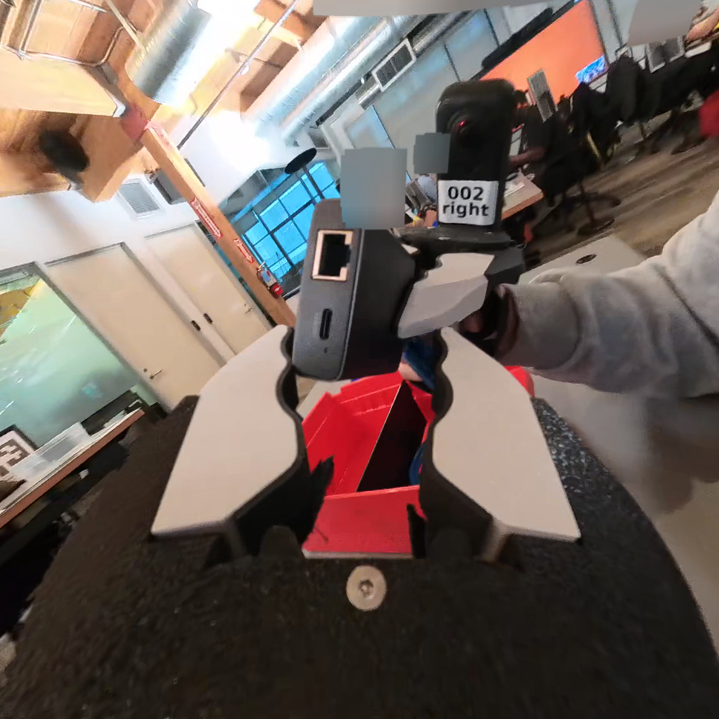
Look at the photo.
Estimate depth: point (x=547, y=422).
8.3 centimeters
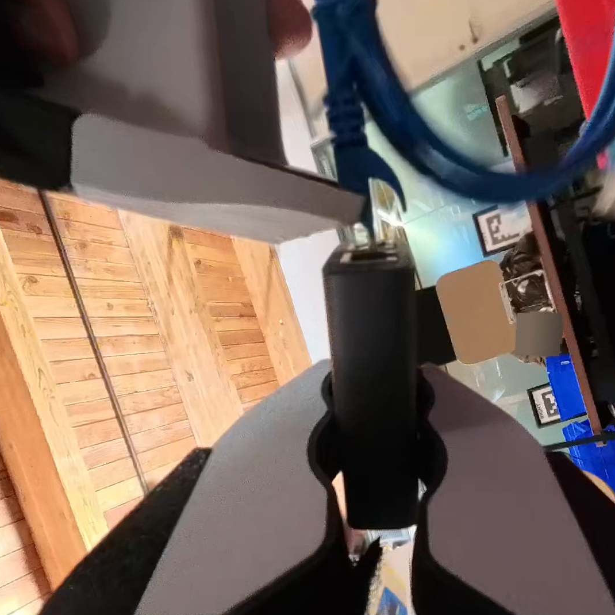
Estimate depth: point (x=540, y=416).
236.3 centimeters
